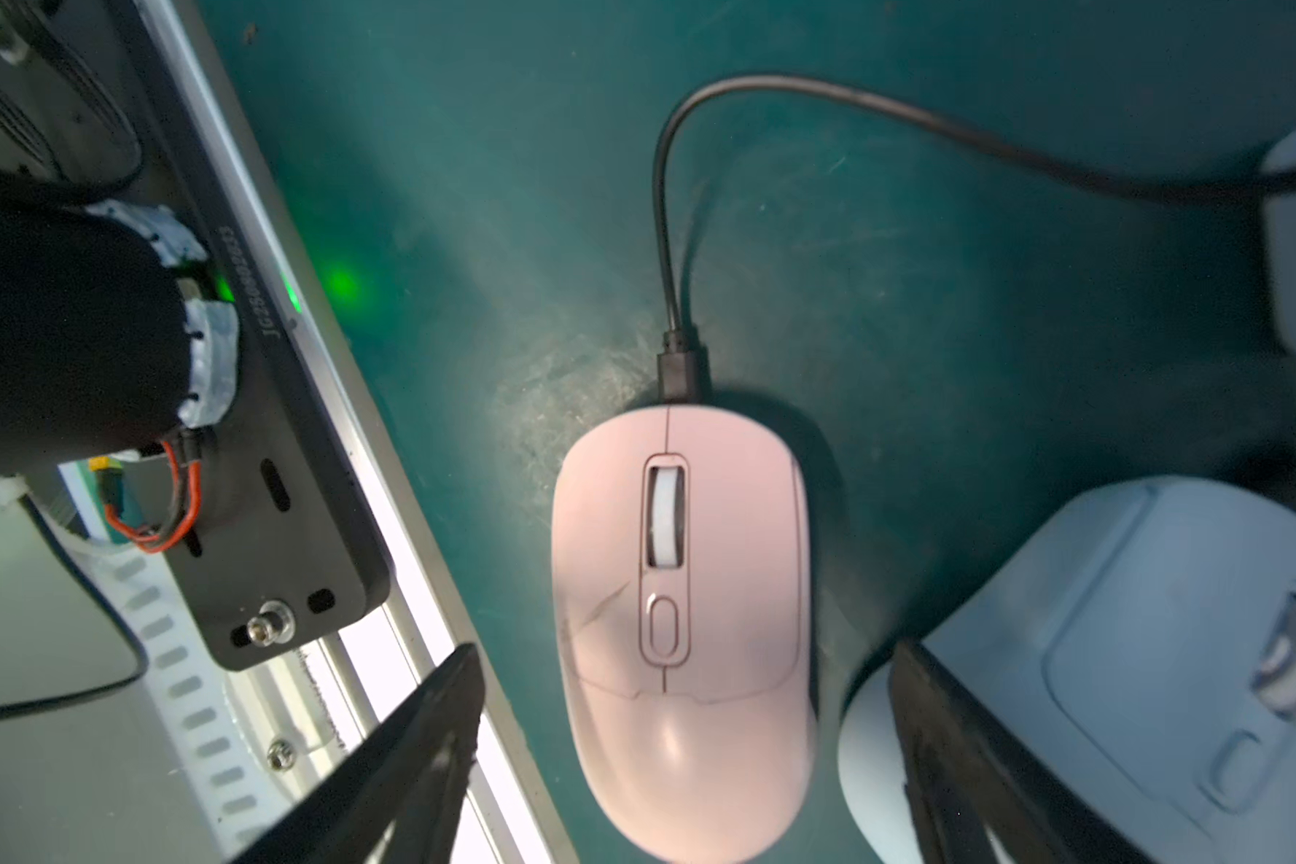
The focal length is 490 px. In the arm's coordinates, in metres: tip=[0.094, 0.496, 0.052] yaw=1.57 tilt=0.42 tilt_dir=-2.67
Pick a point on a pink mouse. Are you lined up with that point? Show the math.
Pink mouse: at (683, 633)
Spot straight below the gripper: (678, 679)
Gap right in the picture ≈ 0.001 m
Gap up in the picture ≈ 0.008 m
Picture right, in the arm's axes = (cos(yaw), sin(yaw)) = (cos(1.57), sin(1.57)) = (0.001, 1.000)
Picture up, in the arm's axes = (-sin(yaw), cos(yaw)) = (-1.000, 0.001)
Move = gap right · picture right + gap up · picture up = 0.001 · (0.001, 1.000) + 0.008 · (-1.000, 0.001) = (-0.008, 0.001) m
Target = tip + move = (0.094, 0.496) + (-0.008, 0.001) = (0.086, 0.497) m
Length of the move = √((-0.008)² + 0.001²) = 0.008 m
Lined up (within 0.02 m)? 0.008 < 0.02, so yes
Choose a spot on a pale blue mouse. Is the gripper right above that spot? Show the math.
Pale blue mouse: at (1149, 633)
Spot straight below the gripper: (678, 679)
Gap right in the picture ≈ 0.085 m
Gap up in the picture ≈ 0.014 m
Picture right, in the arm's axes = (cos(yaw), sin(yaw)) = (cos(1.57), sin(1.57)) = (0.001, 1.000)
Picture up, in the arm's axes = (-sin(yaw), cos(yaw)) = (-1.000, 0.001)
Move = gap right · picture right + gap up · picture up = 0.085 · (0.001, 1.000) + 0.014 · (-1.000, 0.001) = (-0.014, 0.085) m
Target = tip + move = (0.094, 0.496) + (-0.014, 0.085) = (0.080, 0.581) m
Length of the move = √((-0.014)² + 0.085²) = 0.086 m
Lined up (within 0.02 m)? 0.086 ≥ 0.02, so no
